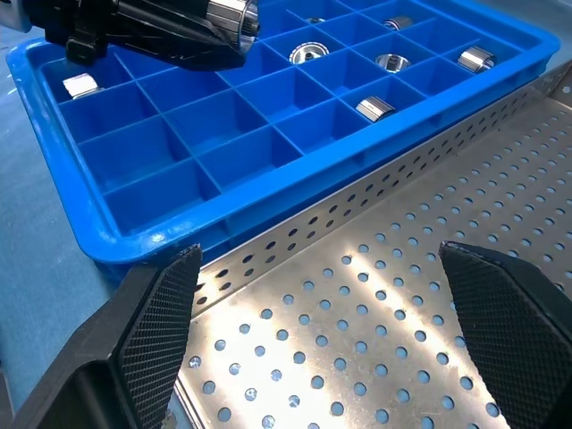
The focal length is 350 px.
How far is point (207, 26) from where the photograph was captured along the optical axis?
187mm

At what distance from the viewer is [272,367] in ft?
0.61

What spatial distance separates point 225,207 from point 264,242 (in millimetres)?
32

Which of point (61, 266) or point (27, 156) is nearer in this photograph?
point (61, 266)

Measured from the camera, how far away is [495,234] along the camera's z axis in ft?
0.81

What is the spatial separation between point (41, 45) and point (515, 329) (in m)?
0.34

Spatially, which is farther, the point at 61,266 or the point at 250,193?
the point at 61,266

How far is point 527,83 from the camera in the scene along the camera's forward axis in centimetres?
31.1

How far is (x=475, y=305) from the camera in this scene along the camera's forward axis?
86 millimetres

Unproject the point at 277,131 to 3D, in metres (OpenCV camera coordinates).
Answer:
(-0.002, -0.057, 0.241)

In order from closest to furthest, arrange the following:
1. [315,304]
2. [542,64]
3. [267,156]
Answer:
[315,304], [267,156], [542,64]

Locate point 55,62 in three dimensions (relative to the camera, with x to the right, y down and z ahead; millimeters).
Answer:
(-179, -122, 278)

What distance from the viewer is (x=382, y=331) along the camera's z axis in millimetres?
201

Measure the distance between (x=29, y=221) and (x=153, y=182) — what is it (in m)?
0.12

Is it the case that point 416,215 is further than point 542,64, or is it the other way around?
point 542,64

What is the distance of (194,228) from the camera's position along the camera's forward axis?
0.16 metres

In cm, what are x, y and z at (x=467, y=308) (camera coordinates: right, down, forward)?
(4.8, 2.4, 9.0)

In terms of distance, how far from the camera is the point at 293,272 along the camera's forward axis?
0.723 feet

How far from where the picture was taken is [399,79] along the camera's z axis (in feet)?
0.96

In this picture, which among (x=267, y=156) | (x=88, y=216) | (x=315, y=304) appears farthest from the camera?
(x=267, y=156)

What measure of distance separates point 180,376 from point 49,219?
159mm

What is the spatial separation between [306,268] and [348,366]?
0.203ft

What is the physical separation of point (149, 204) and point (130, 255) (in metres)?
0.08
